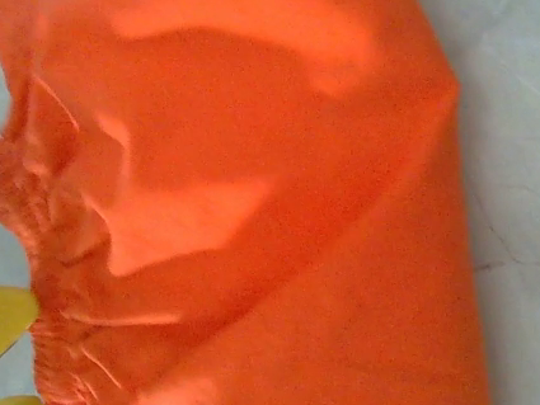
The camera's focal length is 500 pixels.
Operator: What's the distance from my viewpoint to the point at (81, 26), in centimeters?
Robot: 23.5 centimetres
Operator: What's the range from the camera to the point at (243, 73), in centimeters?
Robot: 20.2 centimetres
Operator: which one is more distant the point at (479, 5) or the point at (95, 392)
Robot: the point at (95, 392)
